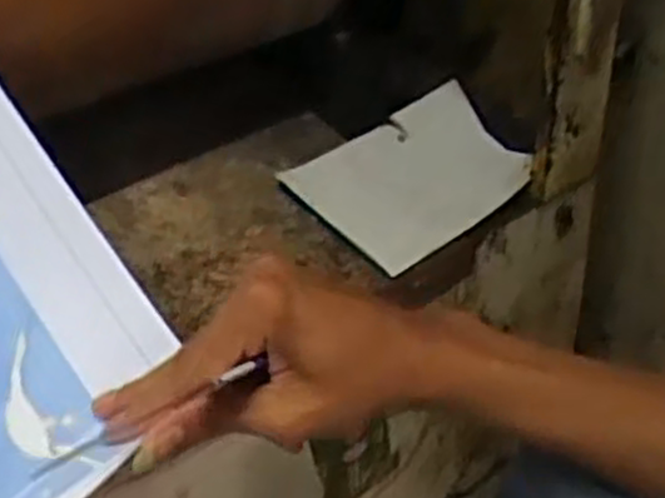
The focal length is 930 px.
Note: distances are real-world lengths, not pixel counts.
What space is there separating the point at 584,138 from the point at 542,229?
9.6cm

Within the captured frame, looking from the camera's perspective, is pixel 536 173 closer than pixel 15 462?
No

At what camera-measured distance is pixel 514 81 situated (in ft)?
3.413

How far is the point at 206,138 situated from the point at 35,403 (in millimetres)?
582

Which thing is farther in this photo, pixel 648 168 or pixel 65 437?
pixel 648 168

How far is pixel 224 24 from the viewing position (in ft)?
2.750

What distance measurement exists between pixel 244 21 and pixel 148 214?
0.645 ft

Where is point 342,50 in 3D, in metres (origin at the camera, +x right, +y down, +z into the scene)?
(0.010, -0.201, 0.949)

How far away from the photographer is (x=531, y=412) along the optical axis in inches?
15.83

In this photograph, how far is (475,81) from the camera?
1.030 metres

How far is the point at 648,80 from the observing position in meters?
1.041

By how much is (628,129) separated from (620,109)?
2.5cm

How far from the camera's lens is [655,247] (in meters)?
1.130

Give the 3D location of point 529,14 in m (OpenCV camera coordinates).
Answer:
(0.205, -0.244, 0.973)

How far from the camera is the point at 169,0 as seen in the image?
2.545ft

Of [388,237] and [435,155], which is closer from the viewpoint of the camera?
[388,237]

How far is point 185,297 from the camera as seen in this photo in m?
0.765

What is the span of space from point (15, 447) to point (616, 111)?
33.53 inches

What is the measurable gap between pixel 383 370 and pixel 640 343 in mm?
915

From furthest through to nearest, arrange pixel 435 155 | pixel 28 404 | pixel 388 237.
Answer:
1. pixel 435 155
2. pixel 388 237
3. pixel 28 404

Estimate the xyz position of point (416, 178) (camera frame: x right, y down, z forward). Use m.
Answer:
(0.080, -0.067, 0.890)

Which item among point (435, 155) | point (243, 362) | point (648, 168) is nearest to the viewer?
point (243, 362)

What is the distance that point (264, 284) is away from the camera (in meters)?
0.380
